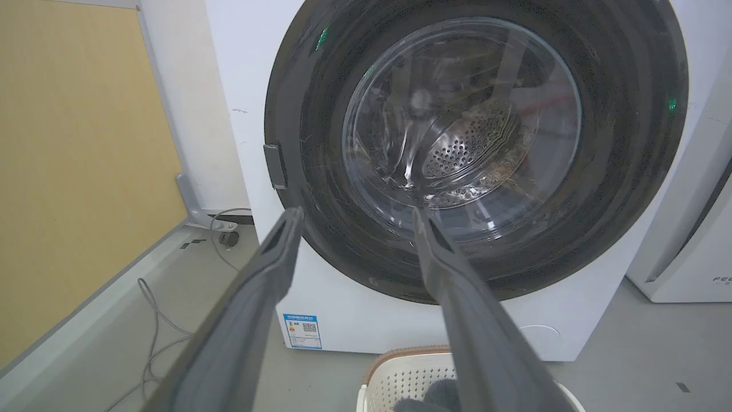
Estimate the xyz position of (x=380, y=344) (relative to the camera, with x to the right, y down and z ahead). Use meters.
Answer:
(0.039, 0.300, 0.567)

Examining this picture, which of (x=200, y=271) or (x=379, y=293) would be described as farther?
(x=200, y=271)

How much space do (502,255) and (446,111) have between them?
0.734 feet

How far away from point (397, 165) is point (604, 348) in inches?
25.48

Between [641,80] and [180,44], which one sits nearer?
[641,80]

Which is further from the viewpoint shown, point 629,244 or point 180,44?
point 180,44

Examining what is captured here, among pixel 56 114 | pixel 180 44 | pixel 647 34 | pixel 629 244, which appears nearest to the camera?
pixel 647 34

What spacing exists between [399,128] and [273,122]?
6.81 inches

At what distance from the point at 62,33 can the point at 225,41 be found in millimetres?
627

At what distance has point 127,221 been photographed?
812 mm

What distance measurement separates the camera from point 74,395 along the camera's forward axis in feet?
1.837

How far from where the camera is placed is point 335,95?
1.133 feet

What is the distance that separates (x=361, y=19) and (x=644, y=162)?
362 mm

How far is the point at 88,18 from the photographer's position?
654 mm

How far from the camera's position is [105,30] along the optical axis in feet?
2.290

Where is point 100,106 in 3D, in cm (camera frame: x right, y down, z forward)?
(-68.7, -24.2, 71.2)

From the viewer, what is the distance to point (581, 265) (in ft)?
1.235

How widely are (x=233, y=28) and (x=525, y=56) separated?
0.349 meters

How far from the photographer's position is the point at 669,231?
2.042ft

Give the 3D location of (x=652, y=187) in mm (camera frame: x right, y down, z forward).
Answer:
(351, -12, 316)

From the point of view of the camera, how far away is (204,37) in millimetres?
817

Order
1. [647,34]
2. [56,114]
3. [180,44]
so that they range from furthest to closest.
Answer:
[180,44] > [56,114] > [647,34]

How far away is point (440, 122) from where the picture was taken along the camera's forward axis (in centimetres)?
39.6
